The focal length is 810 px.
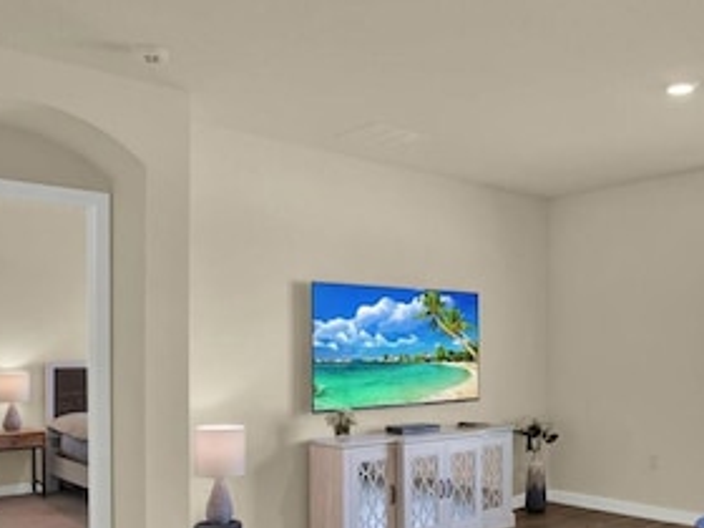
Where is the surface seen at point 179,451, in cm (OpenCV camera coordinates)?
(-82, 94, 419)

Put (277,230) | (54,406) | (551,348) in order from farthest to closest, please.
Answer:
1. (54,406)
2. (551,348)
3. (277,230)

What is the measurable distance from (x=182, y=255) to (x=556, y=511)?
11.5 ft

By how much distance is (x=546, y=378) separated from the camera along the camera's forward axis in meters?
6.49

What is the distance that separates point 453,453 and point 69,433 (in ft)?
12.2

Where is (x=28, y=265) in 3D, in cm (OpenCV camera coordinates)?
(-285, 6, 821)

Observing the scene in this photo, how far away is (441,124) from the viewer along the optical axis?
15.3ft

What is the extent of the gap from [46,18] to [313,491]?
2908mm

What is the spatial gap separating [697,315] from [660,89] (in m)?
2.16

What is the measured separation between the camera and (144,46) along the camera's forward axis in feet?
12.2

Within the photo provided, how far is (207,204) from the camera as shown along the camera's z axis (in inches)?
196

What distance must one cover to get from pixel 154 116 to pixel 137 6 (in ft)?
3.17

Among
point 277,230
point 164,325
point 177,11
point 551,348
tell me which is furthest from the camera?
point 551,348

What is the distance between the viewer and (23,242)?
819 centimetres

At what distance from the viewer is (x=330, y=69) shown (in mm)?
3878

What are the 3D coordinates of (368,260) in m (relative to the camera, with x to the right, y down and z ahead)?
(0.13, -0.02, 5.56)

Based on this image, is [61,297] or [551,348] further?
[61,297]

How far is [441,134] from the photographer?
487 centimetres

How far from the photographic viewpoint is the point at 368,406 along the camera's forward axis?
211 inches

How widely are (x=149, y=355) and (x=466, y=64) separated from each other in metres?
2.04

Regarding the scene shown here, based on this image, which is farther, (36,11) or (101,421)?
(101,421)

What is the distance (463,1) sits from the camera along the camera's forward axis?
3.07m

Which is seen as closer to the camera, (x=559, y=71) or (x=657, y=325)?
(x=559, y=71)
